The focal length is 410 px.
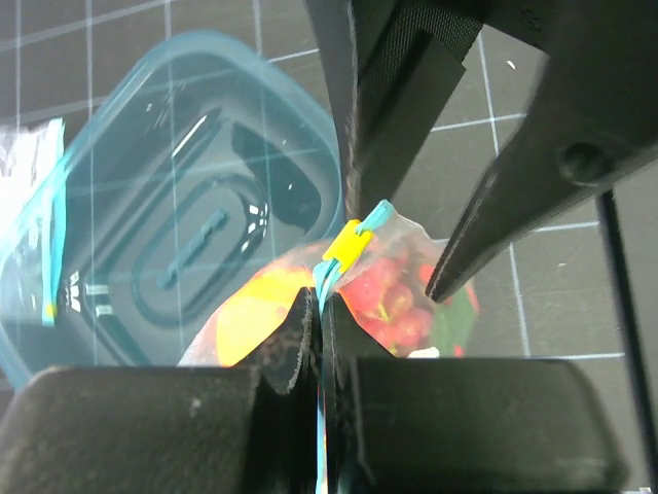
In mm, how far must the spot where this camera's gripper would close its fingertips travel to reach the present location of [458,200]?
253

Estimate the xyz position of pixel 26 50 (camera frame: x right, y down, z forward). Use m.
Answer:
(-0.383, -0.250, 0.504)

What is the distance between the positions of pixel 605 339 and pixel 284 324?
0.327 metres

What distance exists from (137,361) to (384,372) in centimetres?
45.4

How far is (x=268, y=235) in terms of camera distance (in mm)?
402

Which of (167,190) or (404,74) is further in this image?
(167,190)

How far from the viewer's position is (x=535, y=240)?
0.346m

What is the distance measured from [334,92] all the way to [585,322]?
1.062 ft

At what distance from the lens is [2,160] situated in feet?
1.542

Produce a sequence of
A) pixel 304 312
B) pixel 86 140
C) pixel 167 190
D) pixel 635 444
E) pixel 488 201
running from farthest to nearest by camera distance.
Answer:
pixel 86 140
pixel 167 190
pixel 635 444
pixel 304 312
pixel 488 201

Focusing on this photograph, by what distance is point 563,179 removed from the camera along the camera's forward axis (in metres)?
0.072

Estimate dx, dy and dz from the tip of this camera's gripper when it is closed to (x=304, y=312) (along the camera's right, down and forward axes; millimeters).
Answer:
(-4, 0, -32)

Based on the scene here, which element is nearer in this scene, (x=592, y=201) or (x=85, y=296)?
(x=592, y=201)

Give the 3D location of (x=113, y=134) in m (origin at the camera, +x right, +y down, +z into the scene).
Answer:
(-0.248, -0.132, 0.459)

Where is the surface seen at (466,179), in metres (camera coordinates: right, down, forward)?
(0.123, -0.063, 0.364)

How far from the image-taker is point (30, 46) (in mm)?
503

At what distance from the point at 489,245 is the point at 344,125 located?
5.0cm

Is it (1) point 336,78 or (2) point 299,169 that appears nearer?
(1) point 336,78

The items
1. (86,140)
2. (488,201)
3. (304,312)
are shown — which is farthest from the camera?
(86,140)

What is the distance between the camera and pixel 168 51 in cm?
36.3

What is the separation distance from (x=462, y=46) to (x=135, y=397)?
0.416ft

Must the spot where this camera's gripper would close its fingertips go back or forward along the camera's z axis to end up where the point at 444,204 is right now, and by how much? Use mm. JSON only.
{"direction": "forward", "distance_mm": 217}

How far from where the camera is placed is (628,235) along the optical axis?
32.8 centimetres

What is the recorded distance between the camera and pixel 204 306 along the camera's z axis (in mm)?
411

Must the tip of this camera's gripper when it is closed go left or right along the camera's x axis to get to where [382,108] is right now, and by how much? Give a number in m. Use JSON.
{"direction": "right", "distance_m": 0.017}

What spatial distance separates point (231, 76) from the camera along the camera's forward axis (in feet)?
1.412

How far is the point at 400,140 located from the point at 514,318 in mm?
275
